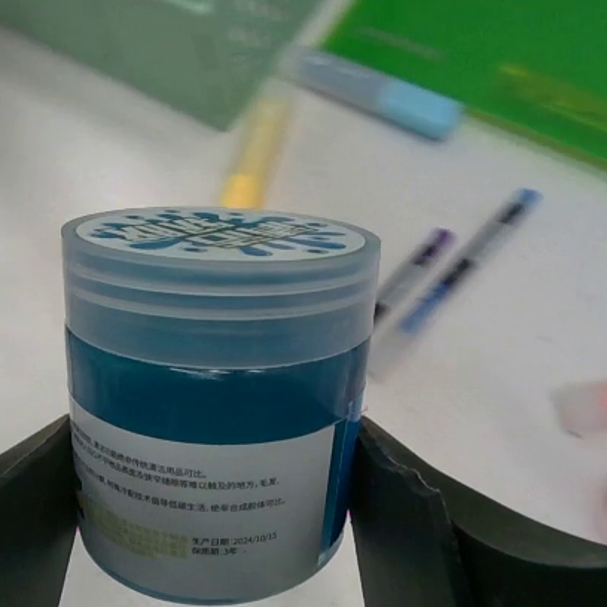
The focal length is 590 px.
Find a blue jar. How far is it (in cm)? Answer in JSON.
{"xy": [220, 323], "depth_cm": 9.2}
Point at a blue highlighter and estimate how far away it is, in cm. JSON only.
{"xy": [426, 112], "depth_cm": 33.6}
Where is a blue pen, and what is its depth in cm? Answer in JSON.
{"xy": [508, 219], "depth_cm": 32.4}
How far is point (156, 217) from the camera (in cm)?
12.4
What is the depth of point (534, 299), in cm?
31.4
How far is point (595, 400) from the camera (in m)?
0.291
